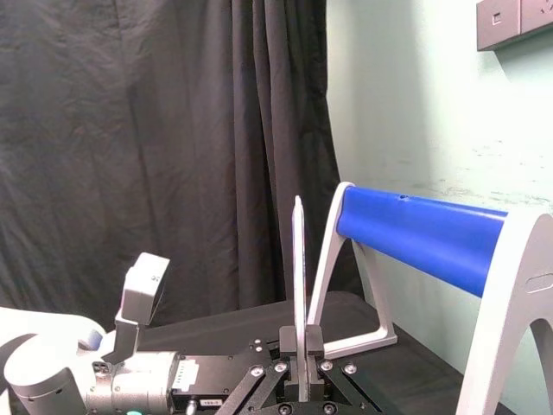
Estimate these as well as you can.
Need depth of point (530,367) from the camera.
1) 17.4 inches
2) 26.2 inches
2
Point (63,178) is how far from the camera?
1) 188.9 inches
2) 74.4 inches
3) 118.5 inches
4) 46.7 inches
4
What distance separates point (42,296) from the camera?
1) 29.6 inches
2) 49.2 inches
2
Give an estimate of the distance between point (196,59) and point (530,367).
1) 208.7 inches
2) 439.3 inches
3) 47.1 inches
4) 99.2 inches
3
